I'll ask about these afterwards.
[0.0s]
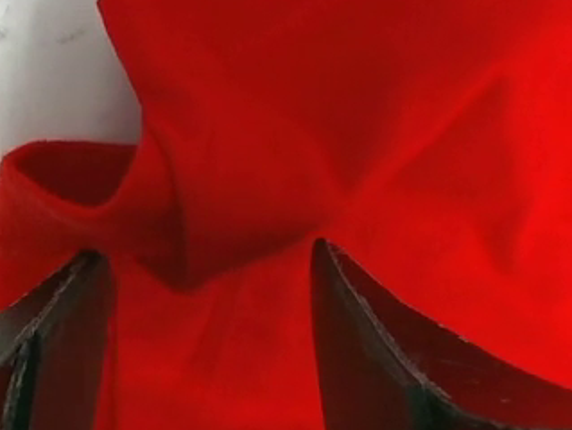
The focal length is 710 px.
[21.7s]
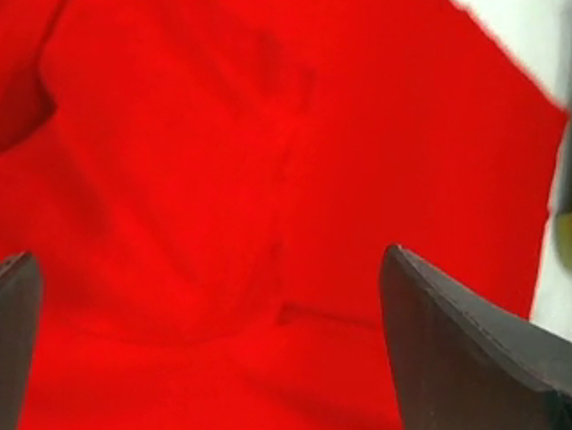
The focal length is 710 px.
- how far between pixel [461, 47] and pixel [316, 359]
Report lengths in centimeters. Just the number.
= 28.5
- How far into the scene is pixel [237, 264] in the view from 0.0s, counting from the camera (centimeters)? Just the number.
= 16.1
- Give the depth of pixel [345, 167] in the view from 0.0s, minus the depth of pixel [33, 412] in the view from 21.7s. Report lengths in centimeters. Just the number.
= -13.8
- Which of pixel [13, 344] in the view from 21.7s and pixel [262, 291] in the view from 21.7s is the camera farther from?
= pixel [262, 291] in the view from 21.7s
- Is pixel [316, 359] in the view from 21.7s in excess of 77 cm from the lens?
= No
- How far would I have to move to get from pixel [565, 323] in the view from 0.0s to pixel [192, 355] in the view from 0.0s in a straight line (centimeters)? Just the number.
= 9.8
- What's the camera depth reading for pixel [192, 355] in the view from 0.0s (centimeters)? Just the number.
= 16.6
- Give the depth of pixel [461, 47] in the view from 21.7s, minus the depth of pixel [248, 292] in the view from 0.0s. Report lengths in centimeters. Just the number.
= 40.1
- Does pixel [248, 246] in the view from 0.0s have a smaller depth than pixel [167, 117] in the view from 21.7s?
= Yes
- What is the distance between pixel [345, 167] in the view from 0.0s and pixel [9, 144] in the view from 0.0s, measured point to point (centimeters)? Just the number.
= 7.4
